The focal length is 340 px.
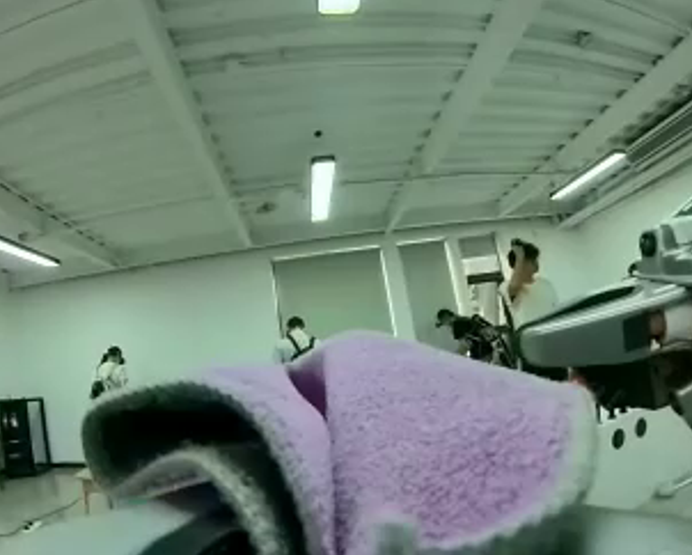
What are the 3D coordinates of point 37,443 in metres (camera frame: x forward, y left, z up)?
(3.403, 4.168, -2.236)

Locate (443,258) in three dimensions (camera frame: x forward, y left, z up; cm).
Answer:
(470.1, -133.8, 27.2)

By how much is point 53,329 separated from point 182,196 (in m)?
2.74

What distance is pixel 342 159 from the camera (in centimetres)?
323.2

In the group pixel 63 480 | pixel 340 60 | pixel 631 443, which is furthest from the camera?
pixel 63 480

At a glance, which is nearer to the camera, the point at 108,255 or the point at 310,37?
the point at 310,37

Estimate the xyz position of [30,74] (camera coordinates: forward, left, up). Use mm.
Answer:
(1410, 1801, 1216)

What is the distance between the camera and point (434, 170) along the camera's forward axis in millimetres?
3594

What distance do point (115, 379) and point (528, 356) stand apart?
13.746ft

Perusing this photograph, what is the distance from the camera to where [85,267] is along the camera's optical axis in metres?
3.87

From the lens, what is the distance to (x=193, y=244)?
13.867ft

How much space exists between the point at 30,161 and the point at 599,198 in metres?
6.29

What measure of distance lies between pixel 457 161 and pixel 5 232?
5.02 meters

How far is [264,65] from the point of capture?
1.94m

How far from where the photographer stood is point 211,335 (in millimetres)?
4063

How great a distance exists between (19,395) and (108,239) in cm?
257.0

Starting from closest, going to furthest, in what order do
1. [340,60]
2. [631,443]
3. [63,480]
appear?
[631,443] < [340,60] < [63,480]

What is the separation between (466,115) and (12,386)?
615.4cm

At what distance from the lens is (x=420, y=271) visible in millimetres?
4597

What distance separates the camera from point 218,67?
1868 millimetres

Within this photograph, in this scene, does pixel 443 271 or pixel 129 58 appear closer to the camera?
pixel 129 58

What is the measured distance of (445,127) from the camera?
109.56 inches

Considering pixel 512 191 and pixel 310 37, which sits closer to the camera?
pixel 310 37
